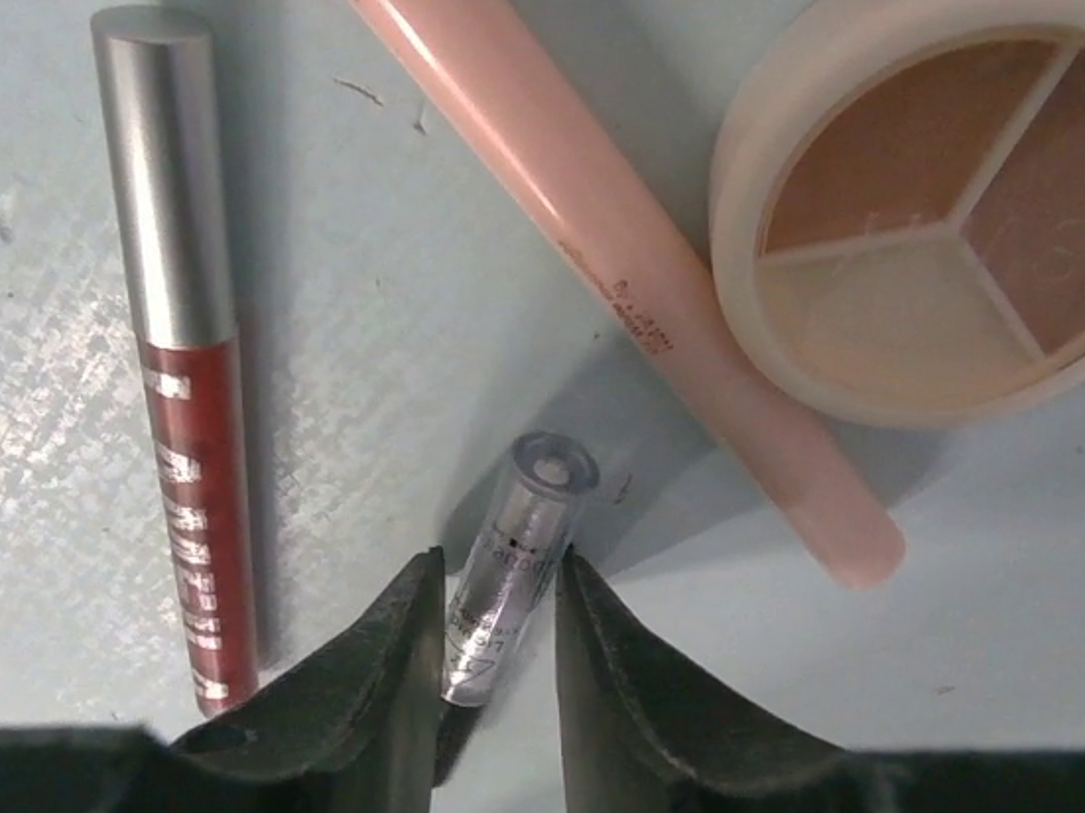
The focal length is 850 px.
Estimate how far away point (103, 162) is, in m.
0.112
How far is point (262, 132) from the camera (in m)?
0.107
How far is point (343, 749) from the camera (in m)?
0.067
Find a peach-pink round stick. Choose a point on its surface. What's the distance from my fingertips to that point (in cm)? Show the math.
Where the fingertips would meet: pixel (496, 569), depth ≈ 14.9 cm
Peach-pink round stick: pixel (465, 48), depth ≈ 8.8 cm
Forward = object depth - fingertip depth = 8.8 - 14.9 = -6.1 cm
Right of the fingertips ≈ -0.3 cm
Down from the fingertips ≈ -6.1 cm
Straight-line distance = sqrt(forward^2 + right^2 + down^2) = sqrt((-6.1)^2 + (-0.3)^2 + (-6.1)^2) = 8.6 cm
